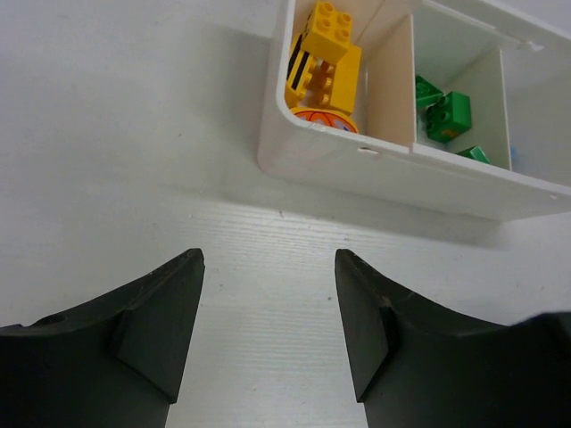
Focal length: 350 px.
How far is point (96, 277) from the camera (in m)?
0.21
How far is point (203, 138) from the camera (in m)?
0.26
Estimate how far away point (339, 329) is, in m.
0.26
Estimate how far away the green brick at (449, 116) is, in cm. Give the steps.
Real size: about 4.2 cm
Opposite edges: (449, 93), (449, 141)
Size in pixels = 141 - 93 = 48 px
Depth = focal length * real size / size in pixels = 350 * 4.2 / 48 = 30.6 cm
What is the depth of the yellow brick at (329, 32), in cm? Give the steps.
Real size: about 3.4 cm
Opposite edges: (306, 23), (349, 40)
Size in pixels = sqrt((349 - 306)^2 + (40 - 23)^2) = 46 px
Depth = focal length * real size / size in pixels = 350 * 3.4 / 46 = 25.9 cm
